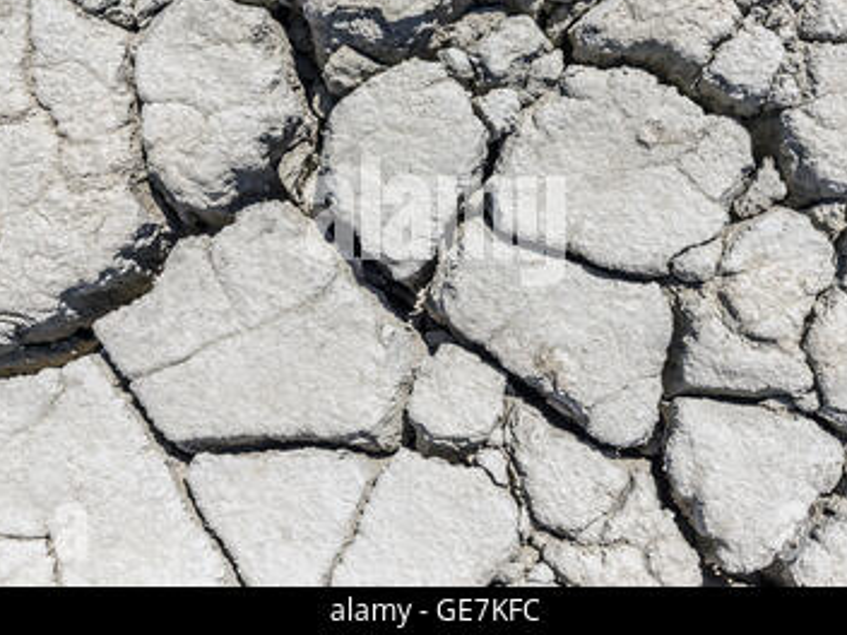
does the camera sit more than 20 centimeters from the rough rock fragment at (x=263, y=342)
yes

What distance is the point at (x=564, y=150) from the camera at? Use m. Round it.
around 0.54 meters

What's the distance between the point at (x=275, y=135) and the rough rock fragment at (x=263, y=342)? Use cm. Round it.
around 9 centimeters

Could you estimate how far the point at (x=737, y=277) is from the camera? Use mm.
around 529 millimeters

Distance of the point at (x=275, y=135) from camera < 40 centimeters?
no

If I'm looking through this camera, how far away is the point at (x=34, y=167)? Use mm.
around 541 millimeters

